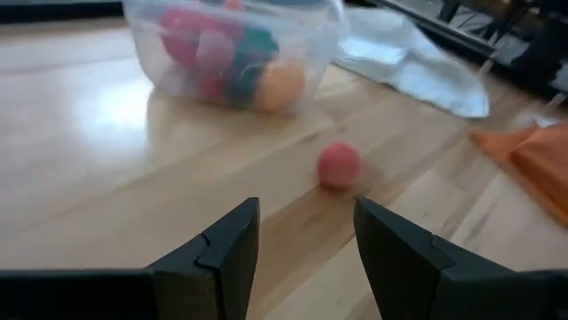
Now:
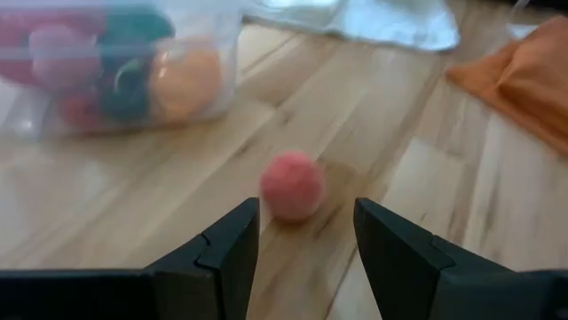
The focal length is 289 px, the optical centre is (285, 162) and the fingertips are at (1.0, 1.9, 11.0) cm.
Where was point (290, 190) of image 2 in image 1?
[340, 163]
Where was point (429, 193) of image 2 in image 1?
[433, 203]
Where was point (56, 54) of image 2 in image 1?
[211, 48]
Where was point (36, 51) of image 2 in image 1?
[202, 43]
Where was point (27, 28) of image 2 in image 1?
[201, 27]
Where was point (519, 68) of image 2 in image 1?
[530, 142]
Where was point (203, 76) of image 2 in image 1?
[293, 85]
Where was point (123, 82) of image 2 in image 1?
[246, 74]
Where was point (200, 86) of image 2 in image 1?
[289, 91]
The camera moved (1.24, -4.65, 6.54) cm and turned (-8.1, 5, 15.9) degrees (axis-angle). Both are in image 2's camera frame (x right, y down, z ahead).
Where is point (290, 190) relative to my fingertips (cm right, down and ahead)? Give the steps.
Match in image 1: (340, 163)
Lens distortion: small
Without the rotation = (340, 163) rotated by (8.1, -5, -15.9) degrees = (308, 111)
Disparity in y = 111 - 190 = -79 px
Pixels from centre = 111 - 162 = -51 px
Depth = (focal length * move down - pixels from centre * move ahead) / disparity = (289 * (-4.65) - (-51) * 6.54) / (-79) = (-1343.85 - (-333.54)) / (-79) = -1010.31 / (-79) = 12.8 cm
Right of the camera = (x - centre x) * depth / focal length = (290 - 285) * 12.8 / 289 = 0.2 cm
Down from the camera = (y - centre y) * depth / focal length = (190 - 162) * 12.8 / 289 = 1.2 cm
From the fingertips = (right, down, depth) - fingertips = (0.2, 1.2, 12.8) - (1.0, 1.9, 11.0) = (-0.8, -0.7, 1.8) cm
Between the fingers? no
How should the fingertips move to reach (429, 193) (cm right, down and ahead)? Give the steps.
Match in image 1: (433, 203)
Lens distortion: small
Without the rotation = (433, 203) rotated by (8.1, -5, -15.9) degrees = (402, 125)
Disparity in y = 125 - 193 = -68 px
Pixels from centre = 125 - 162 = -37 px
Depth = (focal length * move down - pixels from centre * move ahead) / disparity = (289 * (-4.65) - (-37) * 6.54) / (-68) = (-1343.85 - (-241.98)) / (-68) = -1101.87 / (-68) = 16.2 cm
Right of the camera = (x - centre x) * depth / focal length = (429 - 285) * 16.2 / 289 = 8.1 cm
Down from the camera = (y - centre y) * depth / focal length = (193 - 162) * 16.2 / 289 = 1.7 cm
From the fingertips = (right, down, depth) - fingertips = (8.1, 1.7, 16.2) - (1.0, 1.9, 11.0) = (7.1, -0.2, 5.2) cm
Between the fingers? no
